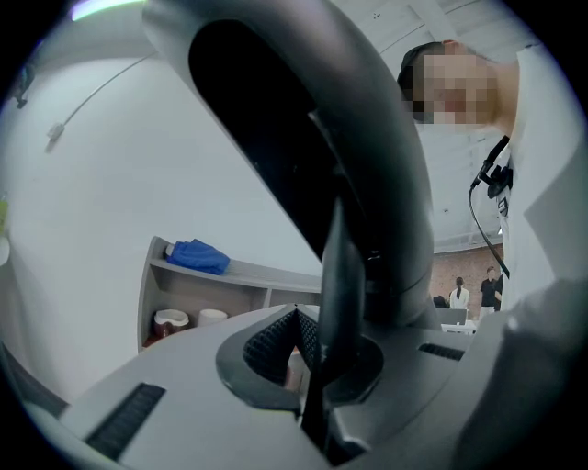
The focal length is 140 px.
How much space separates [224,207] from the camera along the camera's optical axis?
0.497 metres

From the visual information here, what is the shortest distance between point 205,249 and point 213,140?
51.2cm

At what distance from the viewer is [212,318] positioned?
1.066 ft

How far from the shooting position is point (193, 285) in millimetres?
383

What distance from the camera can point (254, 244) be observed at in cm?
52.9

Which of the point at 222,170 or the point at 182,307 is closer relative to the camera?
the point at 182,307

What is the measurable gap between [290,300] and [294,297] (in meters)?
0.021

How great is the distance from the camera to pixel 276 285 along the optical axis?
405mm

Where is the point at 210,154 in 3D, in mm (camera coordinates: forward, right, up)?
(500, -360, 356)

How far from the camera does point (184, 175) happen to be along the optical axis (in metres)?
0.430

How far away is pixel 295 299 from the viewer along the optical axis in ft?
1.884

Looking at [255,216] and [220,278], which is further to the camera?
[255,216]

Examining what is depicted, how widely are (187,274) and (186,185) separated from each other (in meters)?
0.327

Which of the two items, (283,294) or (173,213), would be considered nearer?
(173,213)

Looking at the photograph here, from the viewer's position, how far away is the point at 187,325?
306 mm

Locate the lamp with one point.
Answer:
(367, 165)

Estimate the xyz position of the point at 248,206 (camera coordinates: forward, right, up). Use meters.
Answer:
(0.550, -0.186, 0.125)

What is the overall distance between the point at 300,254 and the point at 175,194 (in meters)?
0.571
